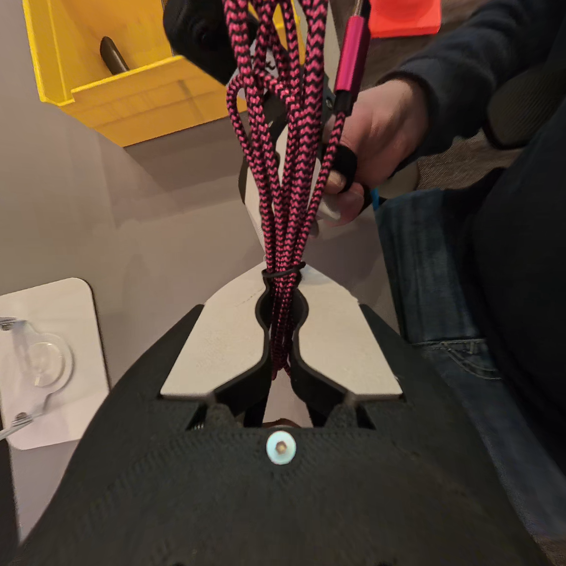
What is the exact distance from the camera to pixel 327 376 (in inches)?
2.63

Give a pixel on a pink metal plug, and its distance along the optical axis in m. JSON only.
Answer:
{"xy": [352, 64], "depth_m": 0.072}

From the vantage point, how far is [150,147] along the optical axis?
350mm

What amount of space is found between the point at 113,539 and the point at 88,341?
395 millimetres

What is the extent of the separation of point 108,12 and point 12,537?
2.497 feet

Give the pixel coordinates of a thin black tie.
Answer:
(280, 274)

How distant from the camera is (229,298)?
0.096 m

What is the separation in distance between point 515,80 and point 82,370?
24.96 inches

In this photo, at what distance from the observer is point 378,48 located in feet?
3.427

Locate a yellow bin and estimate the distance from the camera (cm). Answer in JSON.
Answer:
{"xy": [138, 101], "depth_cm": 27.9}

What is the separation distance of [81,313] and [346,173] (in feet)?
1.309

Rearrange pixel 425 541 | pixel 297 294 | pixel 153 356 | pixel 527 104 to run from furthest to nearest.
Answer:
pixel 527 104 → pixel 297 294 → pixel 153 356 → pixel 425 541

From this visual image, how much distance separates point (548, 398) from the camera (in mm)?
246

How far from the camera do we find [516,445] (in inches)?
10.73

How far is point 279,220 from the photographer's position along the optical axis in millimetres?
93

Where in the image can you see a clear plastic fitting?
(46, 361)

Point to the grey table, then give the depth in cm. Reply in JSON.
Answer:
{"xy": [92, 199], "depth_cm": 35.4}

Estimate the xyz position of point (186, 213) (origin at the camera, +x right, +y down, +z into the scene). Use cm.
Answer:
(-13.8, -9.9, 33.9)

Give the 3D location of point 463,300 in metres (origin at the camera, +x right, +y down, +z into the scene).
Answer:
(0.233, 0.023, 0.306)

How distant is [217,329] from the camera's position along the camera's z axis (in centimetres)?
8.2

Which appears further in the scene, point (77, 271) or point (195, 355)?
point (77, 271)

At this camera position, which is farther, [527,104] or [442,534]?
[527,104]
